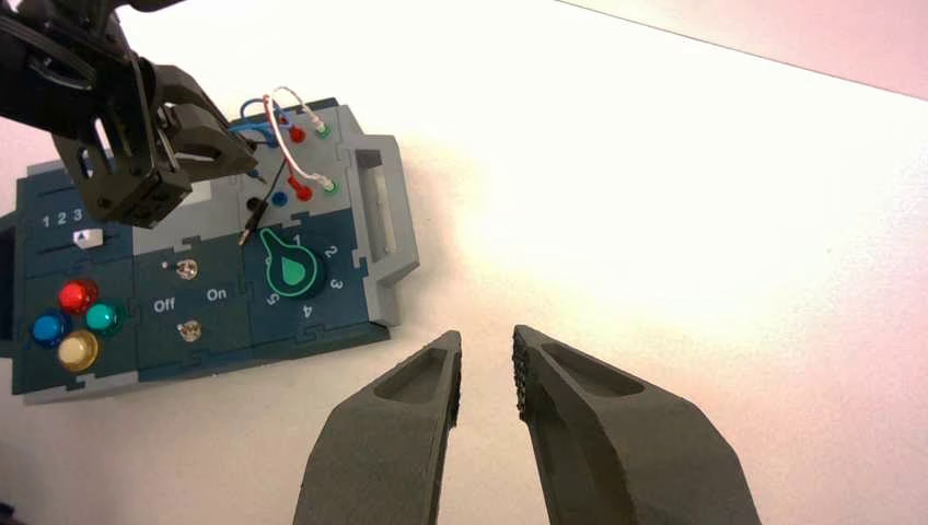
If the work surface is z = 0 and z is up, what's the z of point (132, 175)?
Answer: 26.2 centimetres
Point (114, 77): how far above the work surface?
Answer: 26.7 centimetres
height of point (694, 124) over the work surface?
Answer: 0.0 centimetres
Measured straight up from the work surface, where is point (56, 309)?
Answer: 8.6 centimetres
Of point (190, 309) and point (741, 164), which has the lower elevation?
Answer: point (741, 164)
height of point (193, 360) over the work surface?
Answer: 8.8 centimetres
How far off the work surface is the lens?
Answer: 45.9 centimetres
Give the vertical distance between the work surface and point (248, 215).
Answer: 8.8 centimetres
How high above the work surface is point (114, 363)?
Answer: 8.7 centimetres
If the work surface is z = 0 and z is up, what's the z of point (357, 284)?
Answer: 8.8 centimetres
